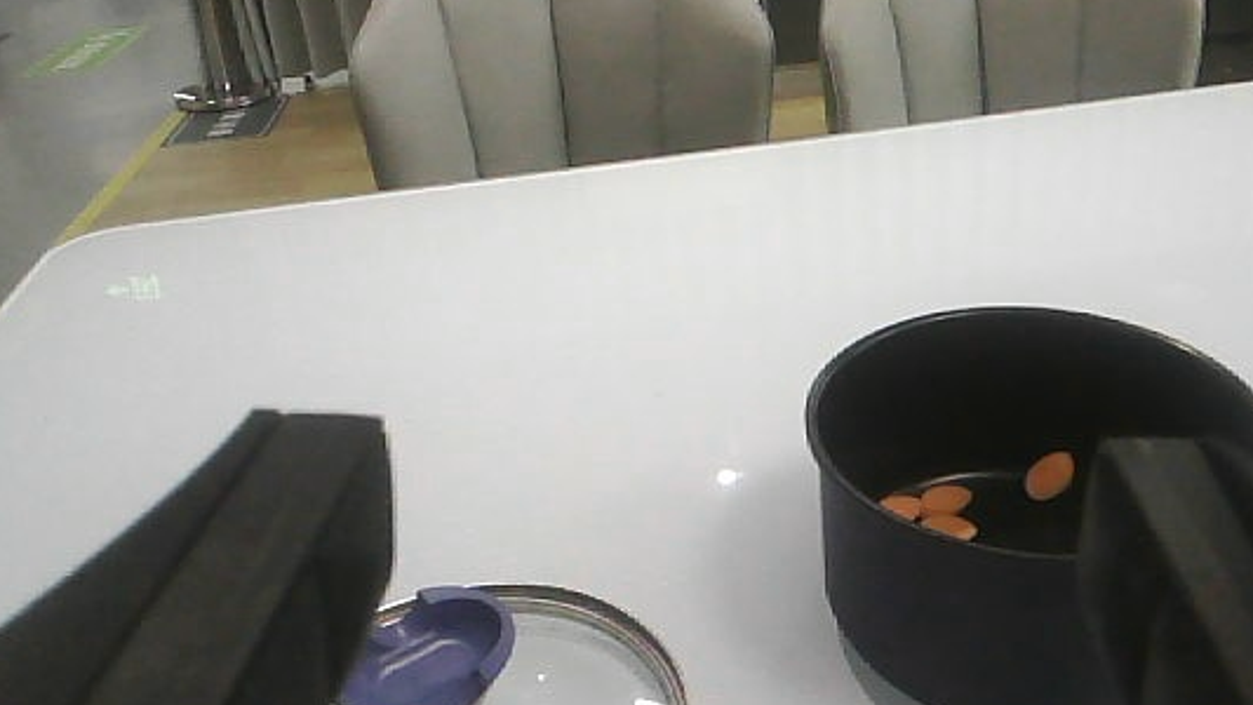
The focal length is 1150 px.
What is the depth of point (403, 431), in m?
0.614
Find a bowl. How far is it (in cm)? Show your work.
Location: (965, 395)
Edge pixels: (895, 684), (1106, 318)
Span in pixels = √((1106 - 895)² + (684 - 318)²) = 422 px
Physical span ≈ 17.4 cm
Depth = focal length · physical span / span in pixels = 1150 · 17.4 / 422 = 47.4 cm
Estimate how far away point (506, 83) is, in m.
1.404
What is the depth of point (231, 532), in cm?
8.8
